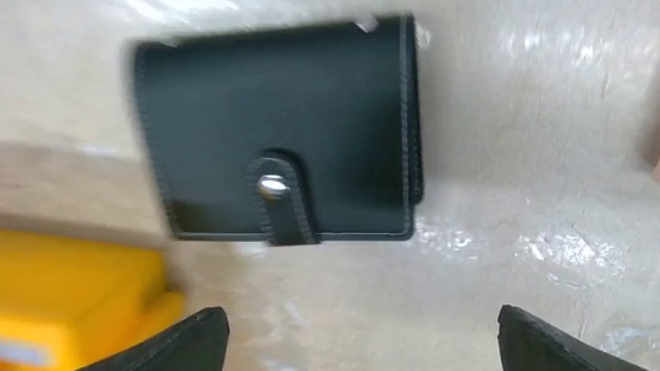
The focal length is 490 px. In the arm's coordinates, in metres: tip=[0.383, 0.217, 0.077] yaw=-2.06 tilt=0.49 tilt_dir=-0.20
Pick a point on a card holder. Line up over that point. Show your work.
Card holder: pixel (283, 133)
Spot straight below the gripper: (386, 238)
Gap right in the picture ≈ -0.036 m
Gap up in the picture ≈ 0.046 m
Picture right, in the arm's axes = (cos(yaw), sin(yaw)) = (cos(-2.06), sin(-2.06)) = (-0.470, -0.883)
Picture up, in the arm's axes = (-sin(yaw), cos(yaw)) = (0.883, -0.470)
Move = gap right · picture right + gap up · picture up = -0.036 · (-0.470, -0.883) + 0.046 · (0.883, -0.470) = (0.058, 0.010) m
Target = tip + move = (0.383, 0.217) + (0.058, 0.010) = (0.441, 0.227) m
Length of the move = √(0.058² + 0.010²) = 0.059 m
Lined up to begin with (within 0.02 m)? 0.059 ≥ 0.02, so no
